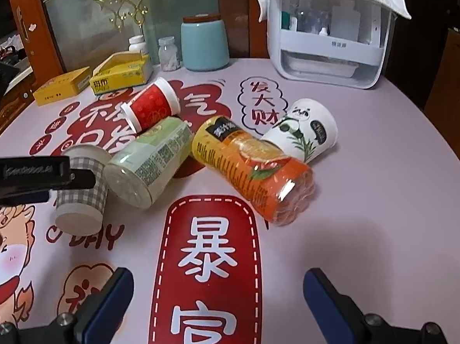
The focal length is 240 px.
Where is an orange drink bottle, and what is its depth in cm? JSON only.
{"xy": [276, 183], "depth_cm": 19.2}
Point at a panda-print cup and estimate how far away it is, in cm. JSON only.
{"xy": [306, 131], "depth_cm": 23.7}
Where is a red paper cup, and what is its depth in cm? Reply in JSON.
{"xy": [156, 101], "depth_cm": 31.7}
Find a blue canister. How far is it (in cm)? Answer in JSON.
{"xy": [203, 33], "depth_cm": 41.3}
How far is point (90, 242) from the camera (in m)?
0.235
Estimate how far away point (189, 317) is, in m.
0.185
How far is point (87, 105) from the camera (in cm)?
45.0
